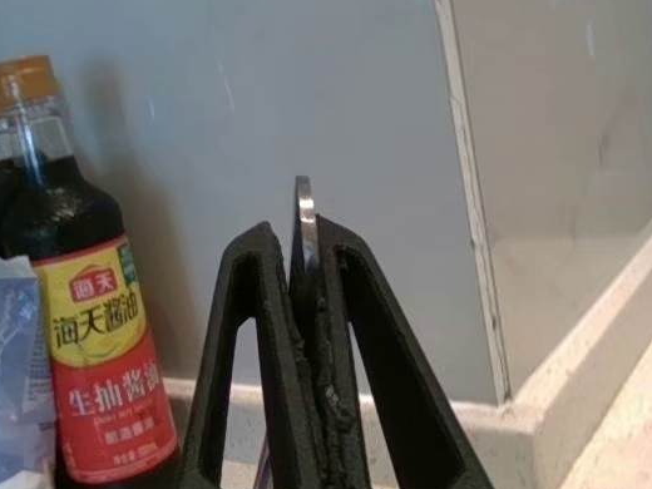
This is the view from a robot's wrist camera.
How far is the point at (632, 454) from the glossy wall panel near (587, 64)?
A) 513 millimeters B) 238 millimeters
B)
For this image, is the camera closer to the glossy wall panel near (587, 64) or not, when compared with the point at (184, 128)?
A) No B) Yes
A)
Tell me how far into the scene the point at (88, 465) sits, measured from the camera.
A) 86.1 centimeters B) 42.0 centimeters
B)
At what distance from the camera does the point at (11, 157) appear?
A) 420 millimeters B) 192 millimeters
A)
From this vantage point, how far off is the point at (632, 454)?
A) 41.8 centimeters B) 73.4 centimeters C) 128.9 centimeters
A)
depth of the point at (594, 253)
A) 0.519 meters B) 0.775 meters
A)
